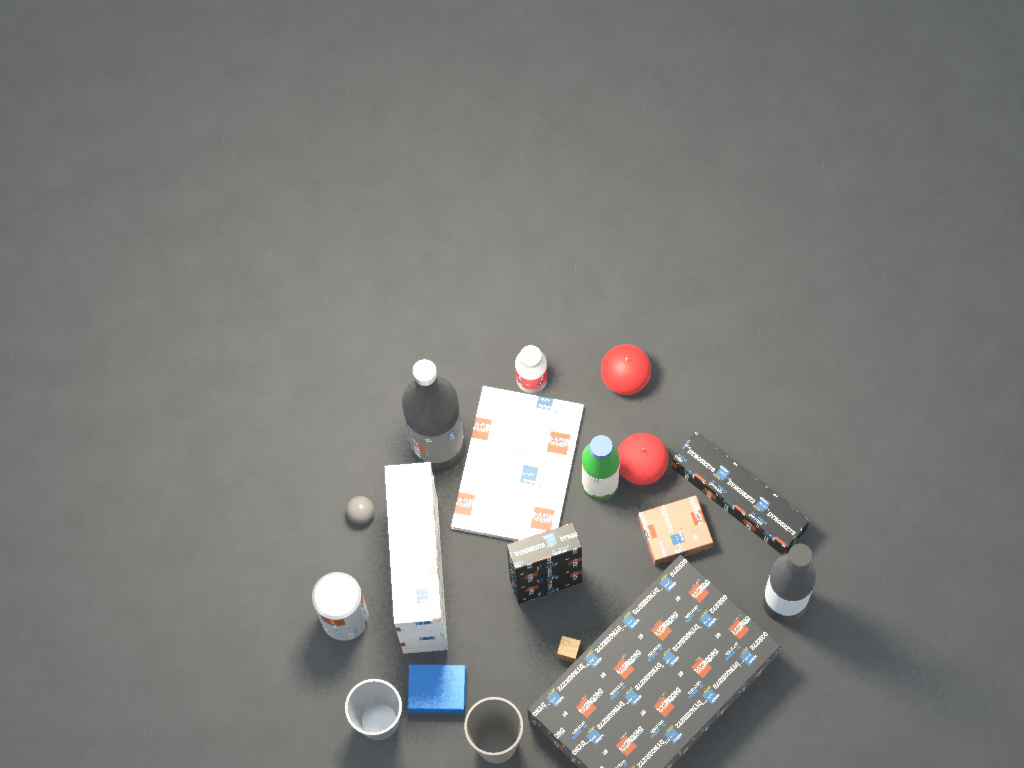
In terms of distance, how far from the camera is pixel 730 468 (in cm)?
303.0

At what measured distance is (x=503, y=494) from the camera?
305.6cm

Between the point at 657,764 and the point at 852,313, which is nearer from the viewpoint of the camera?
the point at 657,764

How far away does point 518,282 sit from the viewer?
318.6cm

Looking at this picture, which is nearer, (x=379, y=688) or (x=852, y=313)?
(x=379, y=688)

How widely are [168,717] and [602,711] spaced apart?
23.49 inches

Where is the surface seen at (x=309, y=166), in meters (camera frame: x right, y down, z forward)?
(-0.305, -0.328, 3.264)

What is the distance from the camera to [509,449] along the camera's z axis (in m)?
3.080

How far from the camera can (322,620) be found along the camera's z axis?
2926mm

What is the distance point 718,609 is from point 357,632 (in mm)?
496

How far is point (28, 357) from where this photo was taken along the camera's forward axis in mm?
3165

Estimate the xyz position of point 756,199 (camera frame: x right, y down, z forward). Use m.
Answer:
(0.364, -0.275, 3.223)

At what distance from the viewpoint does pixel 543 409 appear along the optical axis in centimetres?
310.0

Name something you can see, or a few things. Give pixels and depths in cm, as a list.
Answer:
- bottle (531, 369): 305.3 cm

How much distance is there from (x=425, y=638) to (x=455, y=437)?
0.281m

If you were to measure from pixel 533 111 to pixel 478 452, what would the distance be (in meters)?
0.557

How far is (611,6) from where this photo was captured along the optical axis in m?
3.348
